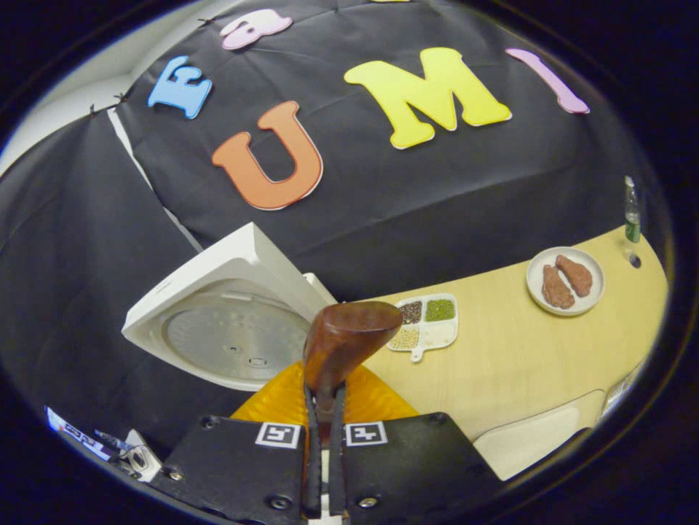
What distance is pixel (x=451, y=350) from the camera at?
Close to 407 mm.

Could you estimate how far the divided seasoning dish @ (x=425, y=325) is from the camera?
Roughly 482 mm.

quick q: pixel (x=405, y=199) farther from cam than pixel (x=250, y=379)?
Yep.

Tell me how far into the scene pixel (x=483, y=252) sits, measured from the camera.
It's about 591 mm away.

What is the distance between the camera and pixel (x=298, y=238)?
649 mm.

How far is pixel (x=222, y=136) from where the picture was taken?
The camera is 477 mm from pixel (x=222, y=136).

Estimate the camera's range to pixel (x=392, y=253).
Roughly 643 mm from the viewpoint.

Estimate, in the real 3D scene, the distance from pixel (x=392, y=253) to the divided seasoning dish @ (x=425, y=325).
About 250 mm.

